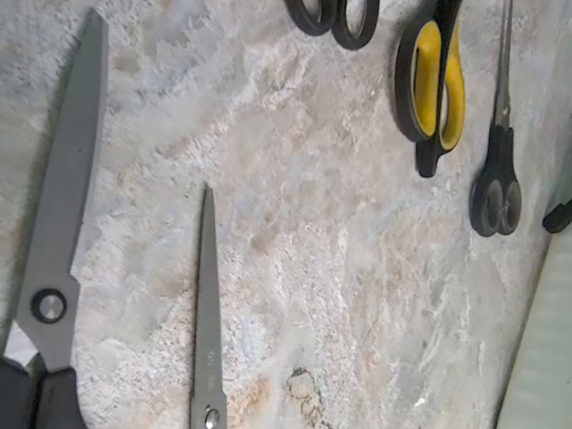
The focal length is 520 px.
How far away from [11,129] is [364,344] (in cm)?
18.7

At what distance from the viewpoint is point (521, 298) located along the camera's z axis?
15.99 inches

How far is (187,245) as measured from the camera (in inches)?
7.35

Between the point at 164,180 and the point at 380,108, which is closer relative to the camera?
the point at 164,180

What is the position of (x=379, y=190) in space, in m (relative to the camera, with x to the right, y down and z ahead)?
(0.046, -0.009, 0.271)

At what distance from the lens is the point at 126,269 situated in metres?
0.170

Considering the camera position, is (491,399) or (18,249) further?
(491,399)

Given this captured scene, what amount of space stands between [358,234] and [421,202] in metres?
0.059

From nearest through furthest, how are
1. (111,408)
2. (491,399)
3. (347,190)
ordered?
(111,408)
(347,190)
(491,399)

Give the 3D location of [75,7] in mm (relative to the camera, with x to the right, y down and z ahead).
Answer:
(-63, -56, 160)

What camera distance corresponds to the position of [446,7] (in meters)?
0.296

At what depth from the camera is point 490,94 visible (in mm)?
355

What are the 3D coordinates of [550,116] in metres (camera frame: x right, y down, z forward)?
(0.201, -0.066, 0.427)

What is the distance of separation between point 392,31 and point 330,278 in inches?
4.71

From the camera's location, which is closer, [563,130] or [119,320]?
[119,320]

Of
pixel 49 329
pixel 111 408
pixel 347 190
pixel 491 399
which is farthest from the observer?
pixel 491 399

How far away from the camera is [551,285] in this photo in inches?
16.33

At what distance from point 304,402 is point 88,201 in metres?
0.132

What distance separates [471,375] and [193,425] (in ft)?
0.772

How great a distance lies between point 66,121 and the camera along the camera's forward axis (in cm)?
15.3

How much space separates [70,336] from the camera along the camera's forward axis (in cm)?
14.8

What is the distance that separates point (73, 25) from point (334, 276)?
146 millimetres

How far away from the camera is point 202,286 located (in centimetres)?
18.8
